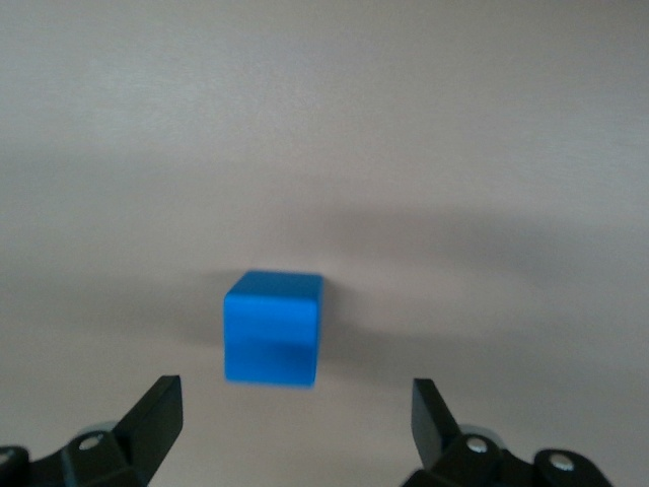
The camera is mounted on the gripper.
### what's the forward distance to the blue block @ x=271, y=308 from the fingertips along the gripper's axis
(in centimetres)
4.0 centimetres ahead.

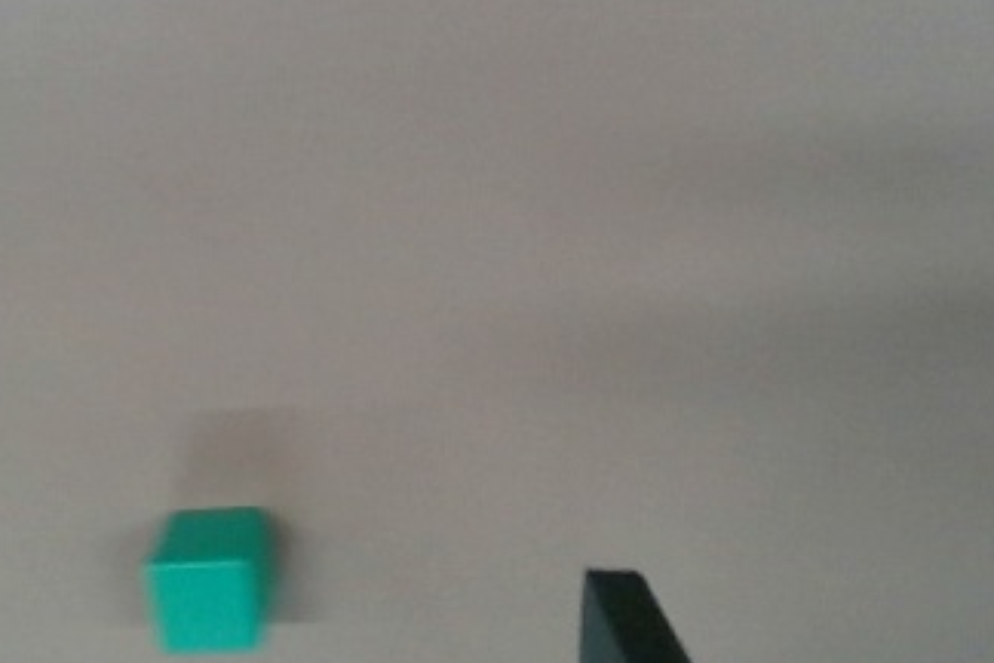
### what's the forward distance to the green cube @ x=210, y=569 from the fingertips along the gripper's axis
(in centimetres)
36.5 centimetres ahead.

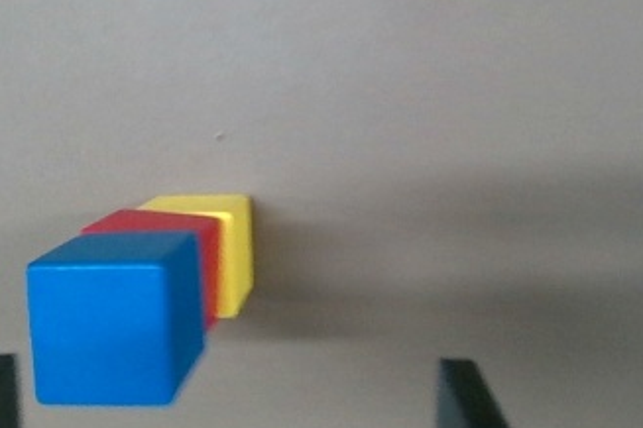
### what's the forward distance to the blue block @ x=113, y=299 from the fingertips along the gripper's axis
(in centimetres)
7.3 centimetres ahead.

